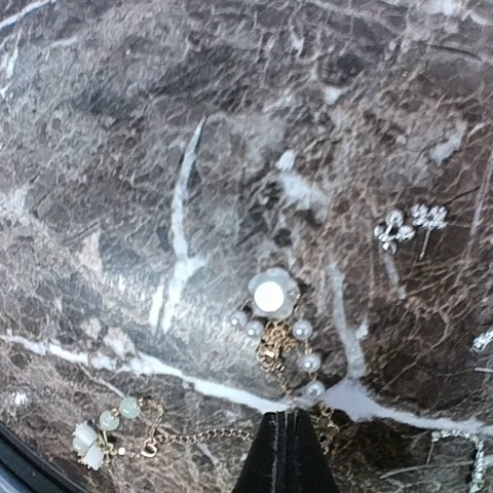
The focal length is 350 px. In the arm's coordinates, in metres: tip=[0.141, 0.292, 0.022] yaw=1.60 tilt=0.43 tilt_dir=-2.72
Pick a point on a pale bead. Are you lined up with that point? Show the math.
Pale bead: pixel (130, 410)
Going straight down, the gripper lands at: (285, 426)
Offset right in the image ≈ -0.061 m
Offset up in the image ≈ -0.010 m (measured in the arm's xy plane; from this camera angle, the point appears above the landing spot)
Image right, in the arm's axes = (cos(yaw), sin(yaw)) = (cos(1.60), sin(1.60)) = (-0.029, 1.000)
Image up, in the arm's axes = (-sin(yaw), cos(yaw)) = (-1.000, -0.029)
Move = offset right × image right + offset up × image up = -0.061 × (-0.029, 1.000) + (-0.010) × (-1.000, -0.029) = (0.012, -0.061) m
New position = tip + move = (0.141, 0.292) + (0.012, -0.061) = (0.153, 0.231) m
Distance to move = √(0.012² + (-0.061)²) = 0.062 m
Lined up (within 0.02 m)? 0.062 ≥ 0.02, so no
